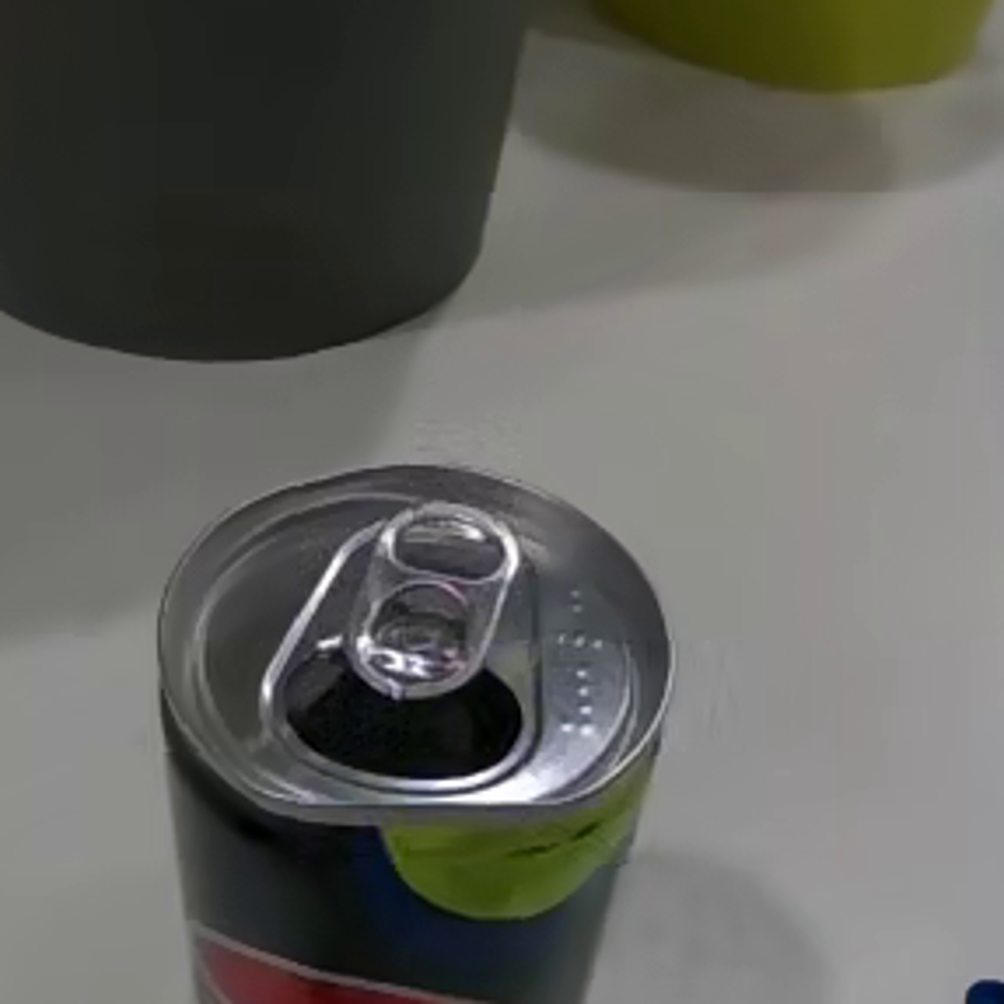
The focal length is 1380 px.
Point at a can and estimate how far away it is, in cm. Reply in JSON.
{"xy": [404, 785], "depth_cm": 12.8}
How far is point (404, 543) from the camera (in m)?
0.15
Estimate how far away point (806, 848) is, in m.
0.26
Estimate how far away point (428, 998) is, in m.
0.14
